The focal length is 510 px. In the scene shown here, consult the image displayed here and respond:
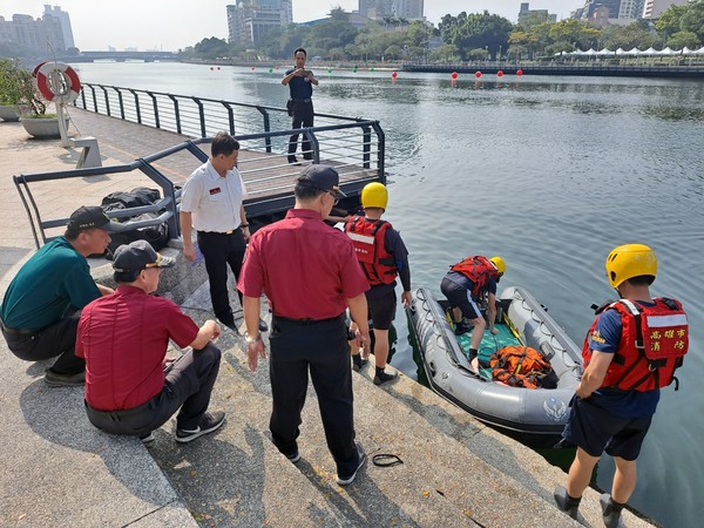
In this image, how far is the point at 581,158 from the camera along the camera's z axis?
867 inches

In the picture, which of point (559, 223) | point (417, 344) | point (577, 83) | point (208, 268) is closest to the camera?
point (208, 268)

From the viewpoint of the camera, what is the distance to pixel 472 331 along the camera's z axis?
7449 millimetres

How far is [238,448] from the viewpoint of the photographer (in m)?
3.37

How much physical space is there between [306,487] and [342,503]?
1.07 feet

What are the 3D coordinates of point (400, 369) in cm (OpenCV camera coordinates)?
(73, 157, 759)

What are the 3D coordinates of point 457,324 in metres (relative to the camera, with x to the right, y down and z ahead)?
(1.57, 0.90, 7.59)

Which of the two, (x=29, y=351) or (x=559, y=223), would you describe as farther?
(x=559, y=223)

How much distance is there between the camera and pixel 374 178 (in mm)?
10828

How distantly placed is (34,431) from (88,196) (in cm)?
647

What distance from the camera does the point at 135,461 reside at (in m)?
3.00

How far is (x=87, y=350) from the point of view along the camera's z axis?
290 cm

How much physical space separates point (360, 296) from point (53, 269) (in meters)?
2.15

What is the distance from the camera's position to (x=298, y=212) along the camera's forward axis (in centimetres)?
291

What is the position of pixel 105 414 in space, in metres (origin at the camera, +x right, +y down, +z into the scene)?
(-1.47, 0.90, 3.03)

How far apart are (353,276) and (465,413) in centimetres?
250

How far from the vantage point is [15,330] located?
363 centimetres

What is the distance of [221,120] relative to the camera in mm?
31094

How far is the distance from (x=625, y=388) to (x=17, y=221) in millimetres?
8602

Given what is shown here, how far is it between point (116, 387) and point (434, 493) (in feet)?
6.70

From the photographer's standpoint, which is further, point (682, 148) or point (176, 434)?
point (682, 148)

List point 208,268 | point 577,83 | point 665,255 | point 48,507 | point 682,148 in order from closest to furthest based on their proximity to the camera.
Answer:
point 48,507 < point 208,268 < point 665,255 < point 682,148 < point 577,83

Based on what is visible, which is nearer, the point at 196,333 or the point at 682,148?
the point at 196,333
